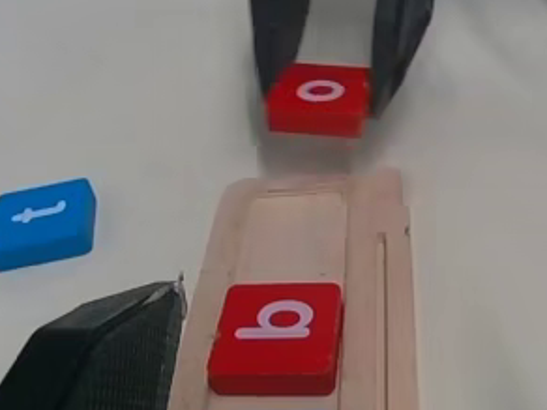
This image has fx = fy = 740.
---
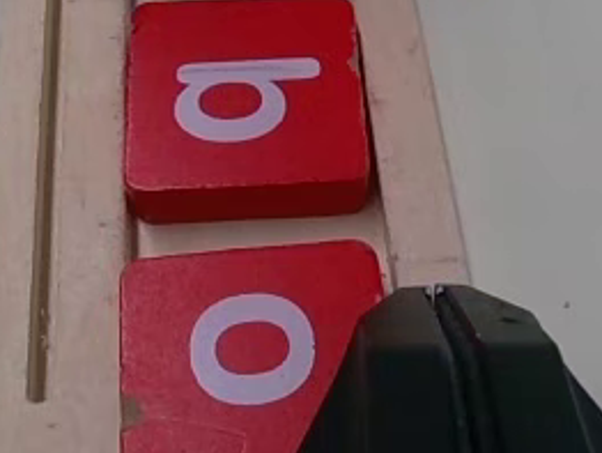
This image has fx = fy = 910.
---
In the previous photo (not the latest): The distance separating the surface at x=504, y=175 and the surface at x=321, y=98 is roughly 6 centimetres.
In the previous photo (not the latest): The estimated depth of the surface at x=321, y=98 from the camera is 24 centimetres.
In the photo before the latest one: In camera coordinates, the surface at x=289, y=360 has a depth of 18 centimetres.
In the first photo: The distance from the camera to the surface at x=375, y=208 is 23 centimetres.
